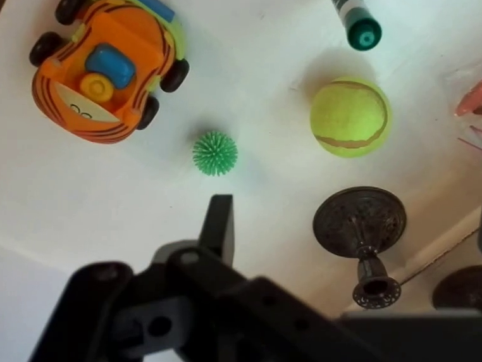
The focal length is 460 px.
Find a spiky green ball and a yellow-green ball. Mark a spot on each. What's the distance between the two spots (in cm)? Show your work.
Spiky green ball: pixel (214, 153), depth ≈ 38.5 cm
Yellow-green ball: pixel (350, 116), depth ≈ 33.0 cm
Difference across the image ≈ 10.7 cm
Depth difference = 38.5 - 33.0 = 5.5 cm
Distance = √(difference across the image² + depth difference²) = √(10.7² + 5.5²) = 12.0 cm
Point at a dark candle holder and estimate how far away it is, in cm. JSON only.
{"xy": [362, 239], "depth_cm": 44.1}
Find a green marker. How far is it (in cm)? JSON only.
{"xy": [350, 9], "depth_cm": 25.2}
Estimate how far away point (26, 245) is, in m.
0.48
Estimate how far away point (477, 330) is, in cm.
9.2
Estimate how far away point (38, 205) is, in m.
0.45
